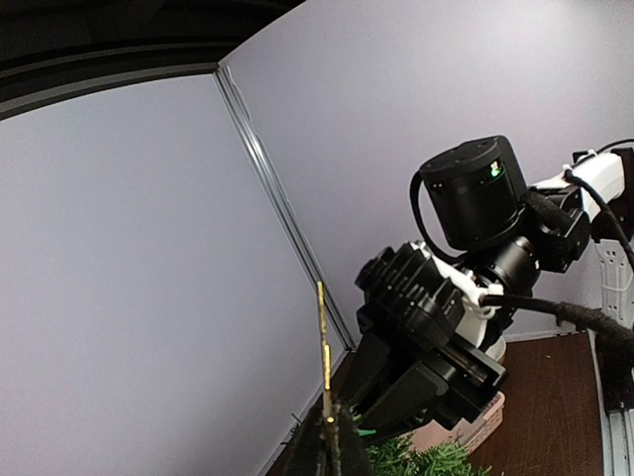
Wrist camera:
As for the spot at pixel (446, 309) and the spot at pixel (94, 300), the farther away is the spot at pixel (94, 300).
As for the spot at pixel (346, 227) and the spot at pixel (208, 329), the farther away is the spot at pixel (346, 227).
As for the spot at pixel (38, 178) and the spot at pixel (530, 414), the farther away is the spot at pixel (530, 414).
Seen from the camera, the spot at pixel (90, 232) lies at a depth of 52.0 cm.
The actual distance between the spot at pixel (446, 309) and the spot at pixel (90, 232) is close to 63.4 cm.
